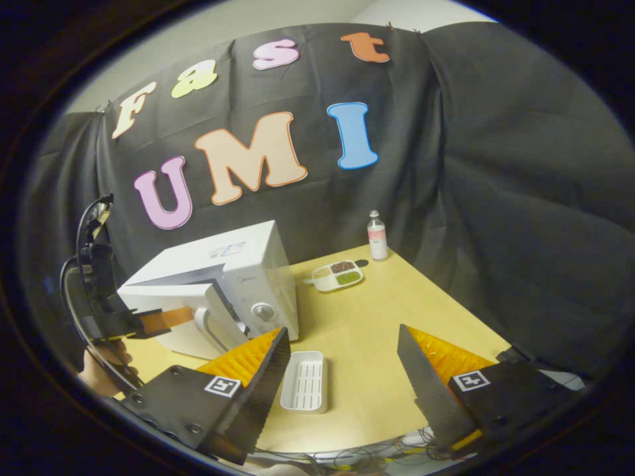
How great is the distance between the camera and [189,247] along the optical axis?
55.1 centimetres

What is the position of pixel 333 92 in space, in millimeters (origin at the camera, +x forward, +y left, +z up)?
(628, -42, 628)

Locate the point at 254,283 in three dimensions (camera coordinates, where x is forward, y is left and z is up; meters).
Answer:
(0.365, 0.114, -0.091)

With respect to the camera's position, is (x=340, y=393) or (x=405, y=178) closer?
(x=340, y=393)

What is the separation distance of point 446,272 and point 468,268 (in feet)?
0.435

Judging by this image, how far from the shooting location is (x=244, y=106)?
1.996 feet

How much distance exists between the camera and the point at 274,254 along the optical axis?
48.2 centimetres

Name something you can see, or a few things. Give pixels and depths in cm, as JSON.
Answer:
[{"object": "boxy white microwave oven", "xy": [227, 283], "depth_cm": 36.2}, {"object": "yellow wooden counter", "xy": [392, 310], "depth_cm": 45.9}, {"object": "white ribbed plastic tray", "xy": [304, 383], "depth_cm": 30.6}]

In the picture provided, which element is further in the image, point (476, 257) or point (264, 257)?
point (476, 257)

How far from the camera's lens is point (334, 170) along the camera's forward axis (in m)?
0.755

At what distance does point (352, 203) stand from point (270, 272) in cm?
52.7

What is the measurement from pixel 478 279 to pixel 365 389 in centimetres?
78.9

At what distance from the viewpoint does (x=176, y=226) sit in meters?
0.738

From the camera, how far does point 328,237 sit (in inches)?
33.23

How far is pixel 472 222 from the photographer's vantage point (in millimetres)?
712

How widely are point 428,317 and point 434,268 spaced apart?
0.622 m

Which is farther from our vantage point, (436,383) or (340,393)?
(340,393)

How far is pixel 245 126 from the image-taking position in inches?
25.20
